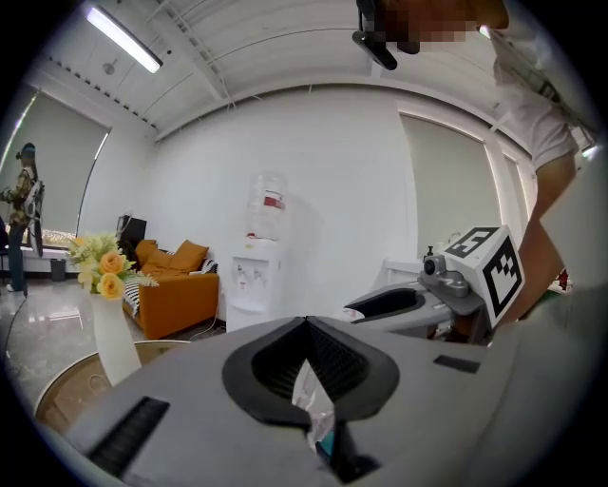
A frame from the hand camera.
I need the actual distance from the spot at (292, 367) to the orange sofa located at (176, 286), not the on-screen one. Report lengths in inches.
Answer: 45 inches
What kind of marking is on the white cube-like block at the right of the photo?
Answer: It has black-and-white square marker patterns made of blocky shapes.
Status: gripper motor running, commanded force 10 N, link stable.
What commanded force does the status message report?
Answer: 10 N
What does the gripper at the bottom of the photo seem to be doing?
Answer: Holding a small, shiny item
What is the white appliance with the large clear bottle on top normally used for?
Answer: It is used for dispensing drinking water.
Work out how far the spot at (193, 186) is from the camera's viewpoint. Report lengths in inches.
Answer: 56 inches
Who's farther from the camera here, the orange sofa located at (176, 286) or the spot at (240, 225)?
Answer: the spot at (240, 225)
